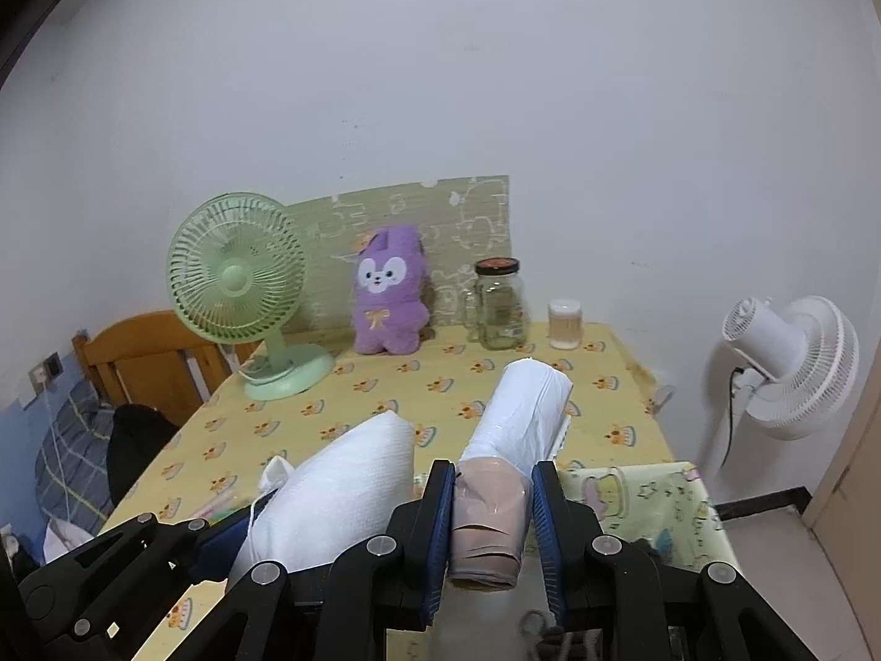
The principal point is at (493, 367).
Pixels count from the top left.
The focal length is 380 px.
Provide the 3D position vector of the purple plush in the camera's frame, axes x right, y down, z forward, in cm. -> (-16.8, -10.4, 61.1)
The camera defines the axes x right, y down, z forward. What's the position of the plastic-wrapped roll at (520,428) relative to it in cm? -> (1.0, 1.7, 12.7)
